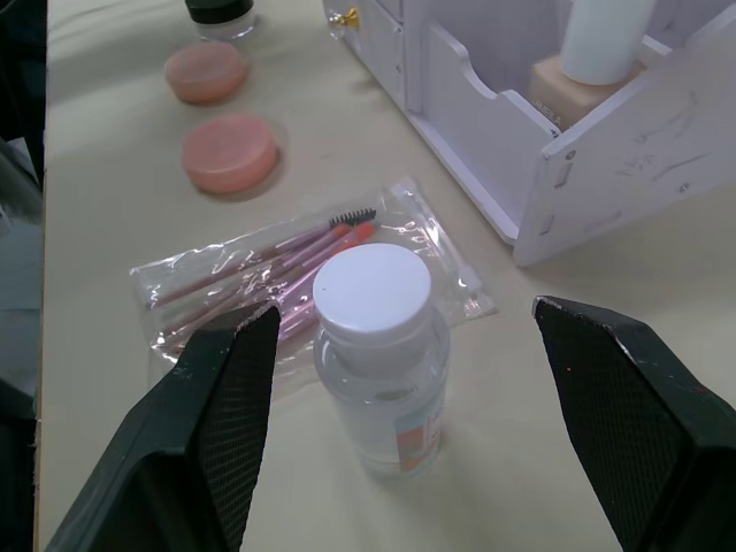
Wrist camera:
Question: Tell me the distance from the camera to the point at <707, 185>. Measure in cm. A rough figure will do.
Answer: ~22 cm

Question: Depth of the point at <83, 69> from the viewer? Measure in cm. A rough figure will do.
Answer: ~36 cm

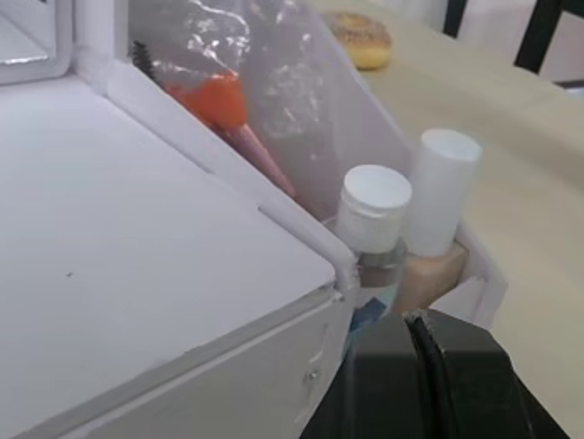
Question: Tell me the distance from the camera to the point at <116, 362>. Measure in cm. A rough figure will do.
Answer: ~13 cm

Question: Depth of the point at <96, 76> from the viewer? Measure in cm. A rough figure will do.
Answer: ~22 cm

